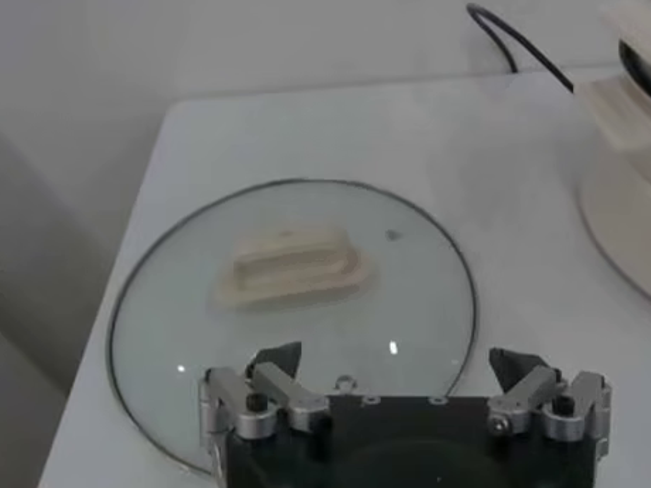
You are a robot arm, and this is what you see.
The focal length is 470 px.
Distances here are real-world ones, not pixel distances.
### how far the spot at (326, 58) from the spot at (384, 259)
312 millimetres

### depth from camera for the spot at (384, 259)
383 millimetres

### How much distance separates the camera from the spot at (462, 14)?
546 millimetres

